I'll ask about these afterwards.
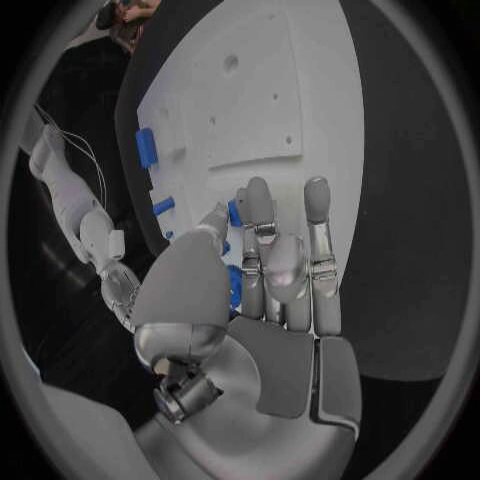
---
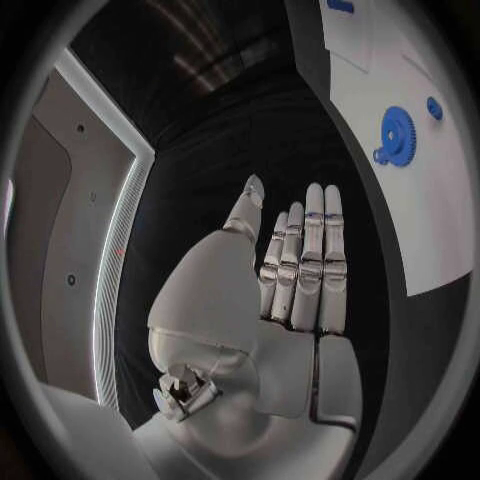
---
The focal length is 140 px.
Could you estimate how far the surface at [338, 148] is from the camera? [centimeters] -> 56.8 centimetres, roughly.
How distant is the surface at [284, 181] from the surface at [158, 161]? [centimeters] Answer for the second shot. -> Somewhere around 149.1 centimetres.
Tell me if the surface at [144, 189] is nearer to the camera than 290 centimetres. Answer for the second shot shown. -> Yep.
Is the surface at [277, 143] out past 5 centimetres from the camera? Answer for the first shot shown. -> Yep.
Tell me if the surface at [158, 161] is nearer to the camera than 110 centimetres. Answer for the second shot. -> Nope.
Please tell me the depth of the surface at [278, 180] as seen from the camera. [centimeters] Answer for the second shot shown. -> It's roughly 66.4 centimetres from the lens.
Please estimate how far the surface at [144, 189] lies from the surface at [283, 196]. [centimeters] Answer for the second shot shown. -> They're about 150.5 centimetres apart.
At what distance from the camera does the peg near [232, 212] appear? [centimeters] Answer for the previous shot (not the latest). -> Approximately 12.6 centimetres.
